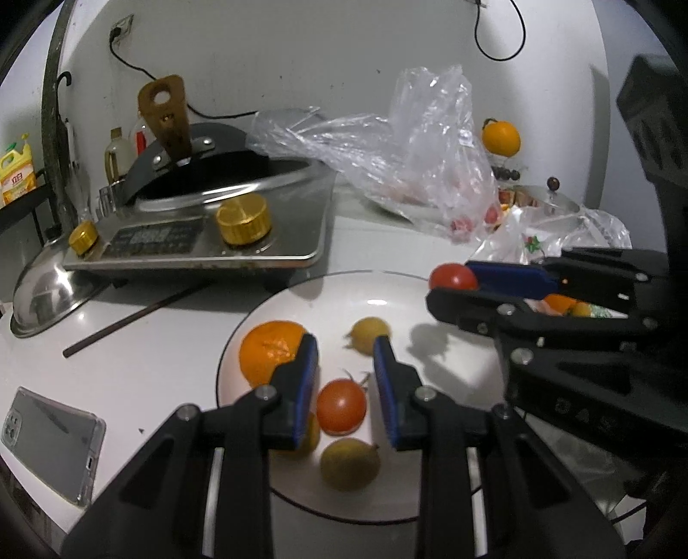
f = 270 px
* **measured depth of the point at <230, 69>:** 17.3in.
* **lens-to-point at <400, 147> distance:** 12.0in.
* **the point at <208, 428> depth estimate:** 2.5in.
* **the point at <409, 185> observed depth:** 14.0in.
* **lens-to-point at <388, 294> distance:** 8.0in.
* **proximity winner the point at <334, 265> vs the point at <517, 161>:** The point at <334, 265>.
* **dist the point at <334, 265> to the point at <400, 147>:** 7.0in.
